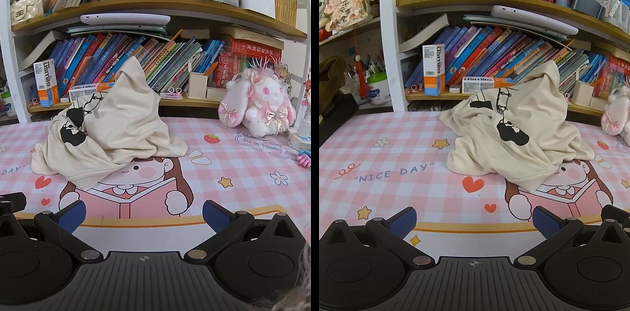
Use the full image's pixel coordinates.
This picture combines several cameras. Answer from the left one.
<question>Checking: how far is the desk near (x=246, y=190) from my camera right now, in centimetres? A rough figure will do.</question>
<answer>About 27 cm.</answer>
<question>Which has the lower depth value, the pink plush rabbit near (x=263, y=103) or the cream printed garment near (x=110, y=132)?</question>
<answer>The cream printed garment.</answer>
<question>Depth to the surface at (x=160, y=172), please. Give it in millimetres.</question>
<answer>About 306 mm.</answer>
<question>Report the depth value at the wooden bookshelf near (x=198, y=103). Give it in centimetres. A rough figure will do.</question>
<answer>About 48 cm.</answer>
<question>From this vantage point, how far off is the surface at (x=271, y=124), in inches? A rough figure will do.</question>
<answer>About 15 in.</answer>
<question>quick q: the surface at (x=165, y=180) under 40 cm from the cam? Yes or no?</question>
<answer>Yes.</answer>
